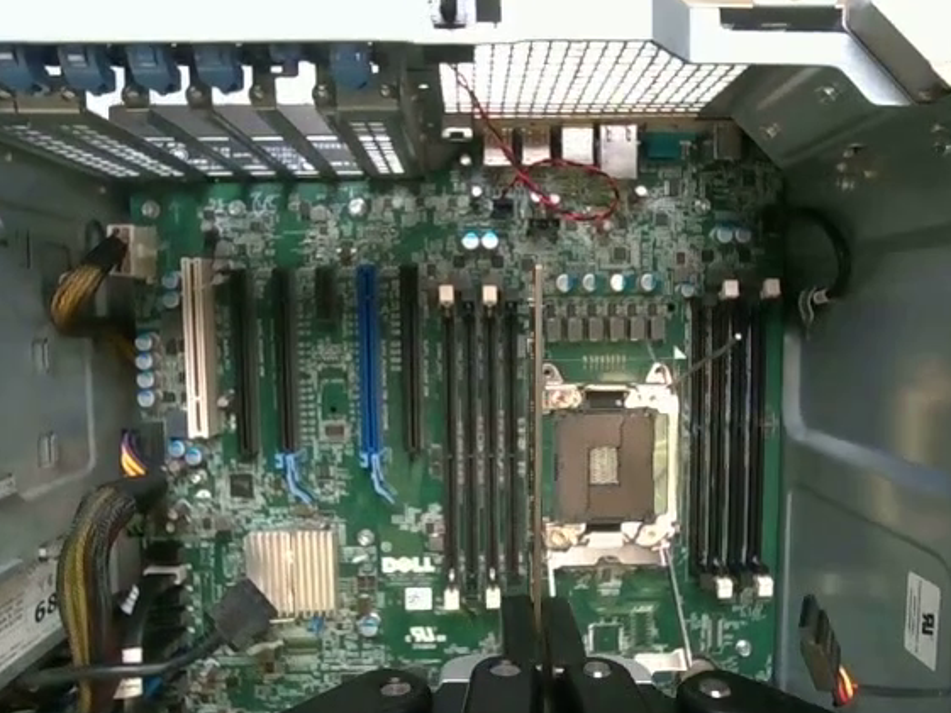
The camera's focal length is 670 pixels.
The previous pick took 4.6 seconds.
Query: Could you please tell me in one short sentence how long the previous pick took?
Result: The previous pick took 4.6 seconds.
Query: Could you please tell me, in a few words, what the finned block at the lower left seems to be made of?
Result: Silver-coloured metal
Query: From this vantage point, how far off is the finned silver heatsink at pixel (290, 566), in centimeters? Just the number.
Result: 33.4
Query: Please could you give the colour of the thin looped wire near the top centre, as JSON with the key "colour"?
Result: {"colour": "red"}
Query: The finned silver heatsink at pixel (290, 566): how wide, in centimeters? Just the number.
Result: 4.4
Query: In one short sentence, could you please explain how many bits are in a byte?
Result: A byte has eight bits.
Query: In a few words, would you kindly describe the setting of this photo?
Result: Inside an open computer case
